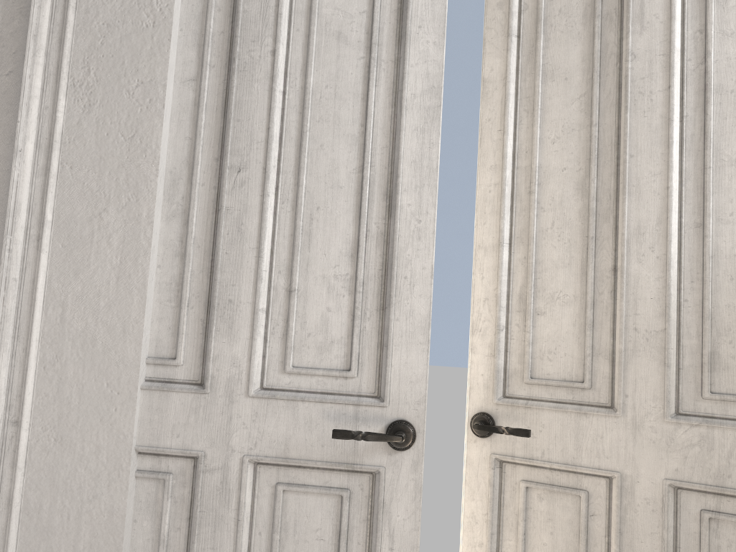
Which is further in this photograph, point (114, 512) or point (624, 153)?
point (624, 153)

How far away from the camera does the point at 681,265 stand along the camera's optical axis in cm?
180

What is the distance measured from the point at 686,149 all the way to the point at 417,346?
96 cm

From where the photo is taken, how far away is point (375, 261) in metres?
1.75

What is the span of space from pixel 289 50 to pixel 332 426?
1.07 meters

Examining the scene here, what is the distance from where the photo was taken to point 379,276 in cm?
174

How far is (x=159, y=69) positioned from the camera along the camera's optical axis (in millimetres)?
1835

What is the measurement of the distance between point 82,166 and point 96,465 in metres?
0.84

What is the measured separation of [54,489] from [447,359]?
41.8m

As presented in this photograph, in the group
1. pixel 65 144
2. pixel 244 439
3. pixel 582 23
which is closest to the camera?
pixel 244 439

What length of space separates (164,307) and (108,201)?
1.12 feet

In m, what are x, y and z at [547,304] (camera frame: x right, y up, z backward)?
(0.56, -0.07, -1.98)

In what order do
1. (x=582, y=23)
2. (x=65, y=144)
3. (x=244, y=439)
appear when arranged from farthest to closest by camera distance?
(x=582, y=23), (x=65, y=144), (x=244, y=439)

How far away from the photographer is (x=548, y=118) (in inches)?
80.4

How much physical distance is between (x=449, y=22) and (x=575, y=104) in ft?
126

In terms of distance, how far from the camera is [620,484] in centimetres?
180

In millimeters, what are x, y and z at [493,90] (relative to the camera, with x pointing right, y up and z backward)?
(418, 638, -2125)

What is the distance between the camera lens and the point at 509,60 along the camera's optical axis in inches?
82.8

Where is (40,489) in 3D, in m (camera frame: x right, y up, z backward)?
(-0.90, -0.57, -1.75)

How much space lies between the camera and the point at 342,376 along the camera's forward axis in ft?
5.65

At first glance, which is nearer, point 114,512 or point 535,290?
point 114,512

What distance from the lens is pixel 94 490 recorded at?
173 cm

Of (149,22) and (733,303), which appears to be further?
(149,22)
